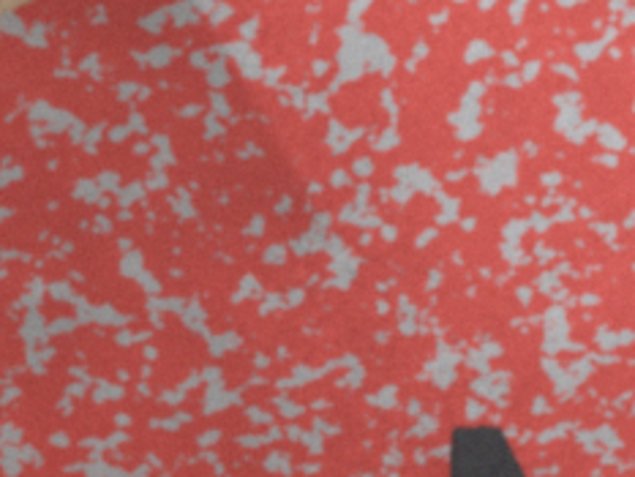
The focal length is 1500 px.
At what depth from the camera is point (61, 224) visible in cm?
39.2

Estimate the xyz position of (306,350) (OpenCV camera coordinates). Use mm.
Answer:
(-3, 31, 422)

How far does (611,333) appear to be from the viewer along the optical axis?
0.426 meters

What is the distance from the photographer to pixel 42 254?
39.7cm

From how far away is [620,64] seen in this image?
373mm

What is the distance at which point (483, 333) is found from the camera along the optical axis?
42.3 cm

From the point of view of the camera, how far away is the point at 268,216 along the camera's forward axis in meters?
0.394

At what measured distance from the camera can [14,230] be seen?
39.2 cm

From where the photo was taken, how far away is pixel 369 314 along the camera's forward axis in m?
0.416

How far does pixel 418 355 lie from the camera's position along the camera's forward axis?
42.6 centimetres
